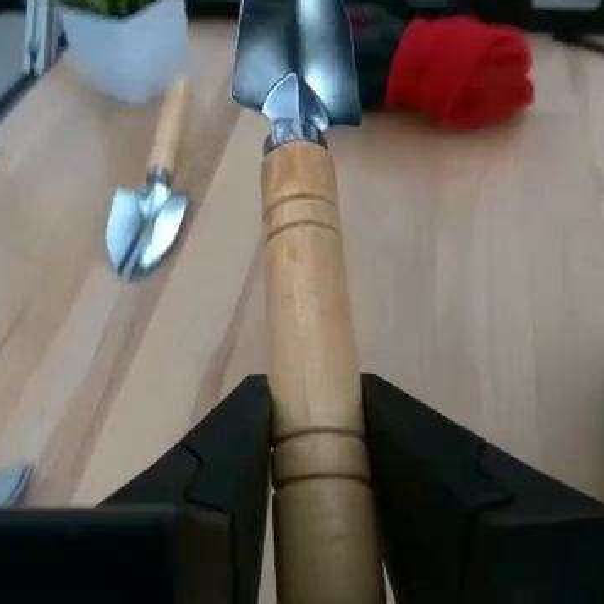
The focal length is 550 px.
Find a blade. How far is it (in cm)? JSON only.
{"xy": [293, 26], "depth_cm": 13.4}
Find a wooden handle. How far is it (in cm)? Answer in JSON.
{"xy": [323, 501], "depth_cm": 8.3}
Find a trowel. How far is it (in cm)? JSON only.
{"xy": [146, 215], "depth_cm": 32.1}
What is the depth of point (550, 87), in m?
0.396
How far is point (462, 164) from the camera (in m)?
0.345
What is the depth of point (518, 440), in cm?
22.8
